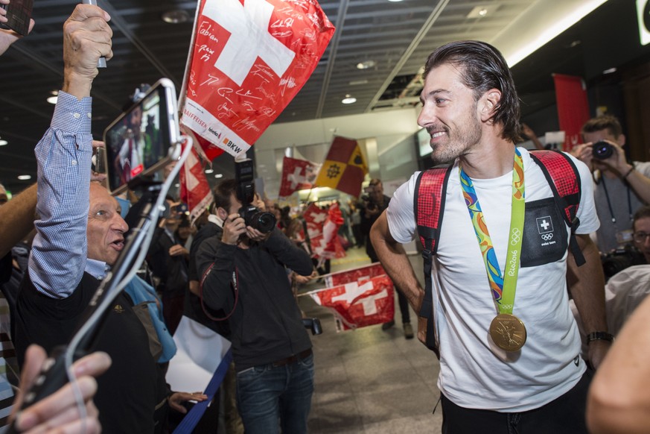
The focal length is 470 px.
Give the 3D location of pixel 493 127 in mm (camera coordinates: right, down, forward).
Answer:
(601, -320, 1688)

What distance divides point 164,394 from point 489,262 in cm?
147

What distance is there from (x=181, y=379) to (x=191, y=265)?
0.85 m

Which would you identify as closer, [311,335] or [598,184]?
[598,184]

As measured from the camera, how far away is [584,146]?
326 centimetres

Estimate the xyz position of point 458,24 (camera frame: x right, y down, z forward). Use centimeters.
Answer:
(198, -286, 703)

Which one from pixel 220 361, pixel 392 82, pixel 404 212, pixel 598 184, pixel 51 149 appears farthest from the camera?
pixel 392 82

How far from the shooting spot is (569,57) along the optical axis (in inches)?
231

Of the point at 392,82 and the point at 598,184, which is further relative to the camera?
the point at 392,82

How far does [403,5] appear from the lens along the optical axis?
19.6ft

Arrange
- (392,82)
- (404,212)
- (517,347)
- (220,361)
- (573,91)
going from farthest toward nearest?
1. (392,82)
2. (573,91)
3. (220,361)
4. (404,212)
5. (517,347)

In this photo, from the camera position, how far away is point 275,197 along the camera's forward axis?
1297cm

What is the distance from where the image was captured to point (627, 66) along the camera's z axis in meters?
5.01

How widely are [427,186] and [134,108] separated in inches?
44.9

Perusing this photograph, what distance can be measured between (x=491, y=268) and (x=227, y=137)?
3.64 feet

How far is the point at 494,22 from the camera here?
23.6 ft

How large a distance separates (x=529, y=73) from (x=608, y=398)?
7.23 metres

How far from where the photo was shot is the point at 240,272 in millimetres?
2434

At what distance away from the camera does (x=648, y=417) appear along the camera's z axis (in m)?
0.55

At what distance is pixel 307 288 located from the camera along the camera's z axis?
10266 mm

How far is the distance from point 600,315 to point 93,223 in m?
1.85

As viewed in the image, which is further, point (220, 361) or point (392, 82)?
point (392, 82)

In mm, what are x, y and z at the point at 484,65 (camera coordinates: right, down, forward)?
(562, -532, 1666)
